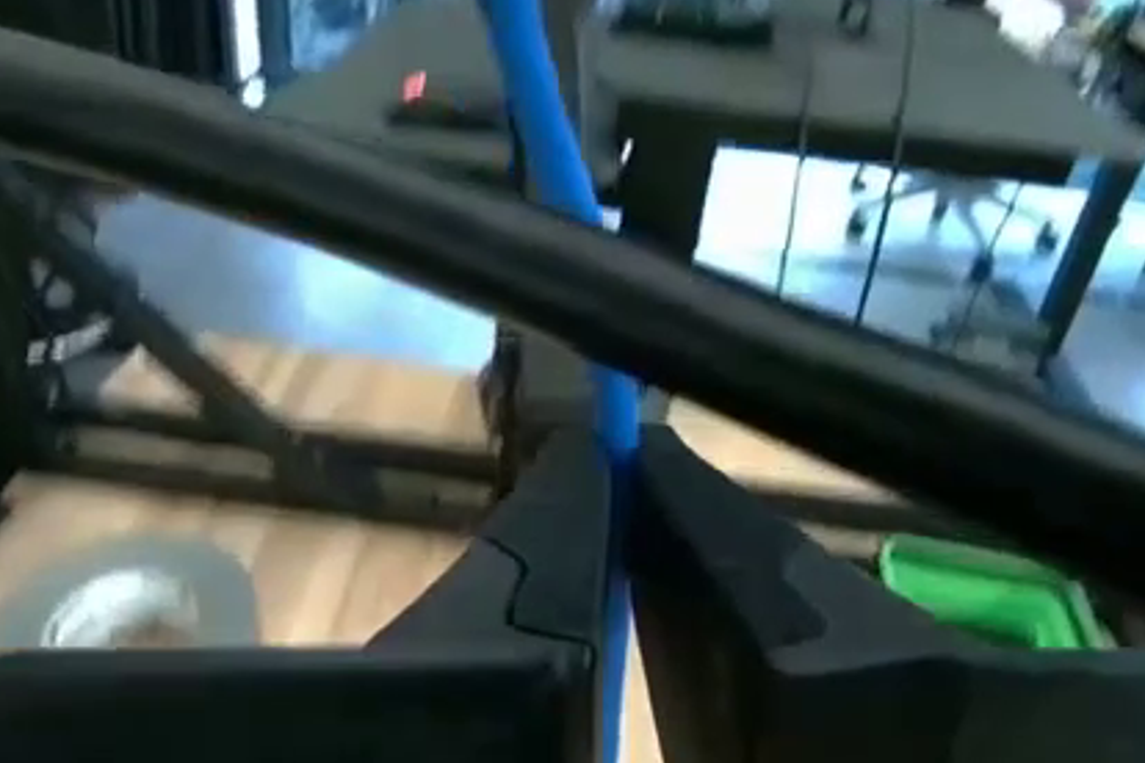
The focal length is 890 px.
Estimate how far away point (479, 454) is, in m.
0.625
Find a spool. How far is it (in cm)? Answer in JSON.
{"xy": [147, 592], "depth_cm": 48.5}
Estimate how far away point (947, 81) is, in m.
0.832
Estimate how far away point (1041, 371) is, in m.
2.194
